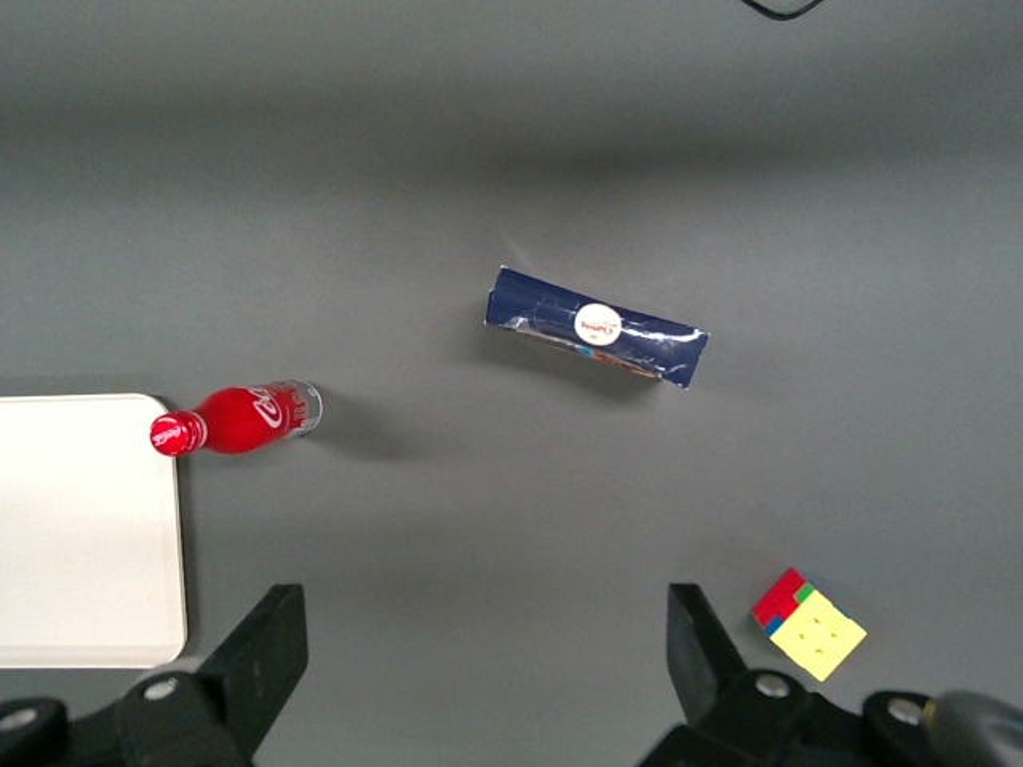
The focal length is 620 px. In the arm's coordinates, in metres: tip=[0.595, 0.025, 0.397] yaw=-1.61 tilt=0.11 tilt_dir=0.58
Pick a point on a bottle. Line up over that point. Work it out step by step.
Bottle: at (235, 419)
Going straight down, the gripper lands at: (539, 423)
Gap right in the image ≈ -0.216 m
Gap up in the image ≈ 0.020 m
Image right, in the arm's axes = (cos(yaw), sin(yaw)) = (cos(-1.61), sin(-1.61)) = (-0.039, -0.999)
Image up, in the arm's axes = (-sin(yaw), cos(yaw)) = (0.999, -0.039)
Move = gap right · image right + gap up · image up = -0.216 · (-0.039, -0.999) + 0.020 · (0.999, -0.039) = (0.028, 0.215) m
Goal = tip + move = (0.595, 0.025) + (0.028, 0.215) = (0.623, 0.240) m
Length of the move = √(0.028² + 0.215²) = 0.217 m
Lined up before the move (within 0.02 m)? 0.217 ≥ 0.02, so no
